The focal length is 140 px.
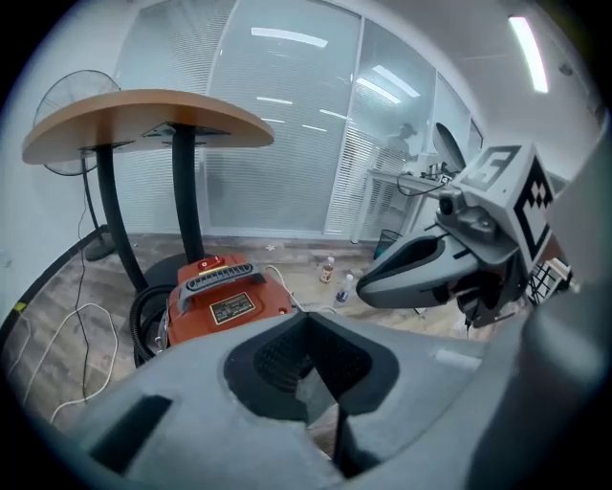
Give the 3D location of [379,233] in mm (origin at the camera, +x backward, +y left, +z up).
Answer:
(-1627, -880, 91)

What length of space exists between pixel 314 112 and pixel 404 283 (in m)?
1.295

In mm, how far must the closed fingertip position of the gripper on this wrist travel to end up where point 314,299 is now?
727

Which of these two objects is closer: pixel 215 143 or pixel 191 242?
pixel 191 242

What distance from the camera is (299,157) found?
1.050m

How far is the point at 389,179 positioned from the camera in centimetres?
99.5

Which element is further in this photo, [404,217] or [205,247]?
[404,217]

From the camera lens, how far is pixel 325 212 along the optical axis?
135.5cm

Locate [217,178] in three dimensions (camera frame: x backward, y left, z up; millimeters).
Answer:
(-979, 696, 497)

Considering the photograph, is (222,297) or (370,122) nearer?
(222,297)

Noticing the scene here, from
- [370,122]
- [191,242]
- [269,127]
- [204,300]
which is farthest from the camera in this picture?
[370,122]

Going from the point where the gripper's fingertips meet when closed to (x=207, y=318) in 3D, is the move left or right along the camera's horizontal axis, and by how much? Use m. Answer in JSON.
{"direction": "left", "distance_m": 0.144}

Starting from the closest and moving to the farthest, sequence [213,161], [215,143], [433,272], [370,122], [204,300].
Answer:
[433,272], [204,300], [215,143], [213,161], [370,122]

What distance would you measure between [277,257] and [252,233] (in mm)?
399

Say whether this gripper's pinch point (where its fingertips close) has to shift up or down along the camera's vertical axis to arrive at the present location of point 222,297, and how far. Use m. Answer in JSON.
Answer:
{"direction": "down", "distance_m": 0.036}

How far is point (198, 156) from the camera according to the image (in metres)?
0.852

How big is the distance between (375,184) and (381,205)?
10.27 inches

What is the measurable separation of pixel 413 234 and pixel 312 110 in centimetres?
123.9

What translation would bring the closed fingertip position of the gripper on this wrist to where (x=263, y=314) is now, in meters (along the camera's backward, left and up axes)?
(-0.082, 0.070, -0.052)

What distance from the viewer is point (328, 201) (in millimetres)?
1300

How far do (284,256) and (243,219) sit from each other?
1.642 ft

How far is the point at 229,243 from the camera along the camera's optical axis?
3.701 feet

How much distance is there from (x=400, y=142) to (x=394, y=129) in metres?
0.148

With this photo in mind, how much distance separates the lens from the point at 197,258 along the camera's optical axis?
498 mm

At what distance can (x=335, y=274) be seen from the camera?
1.008 metres

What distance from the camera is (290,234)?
136.9 cm

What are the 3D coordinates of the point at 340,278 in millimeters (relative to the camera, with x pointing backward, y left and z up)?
(-967, -242, -260)
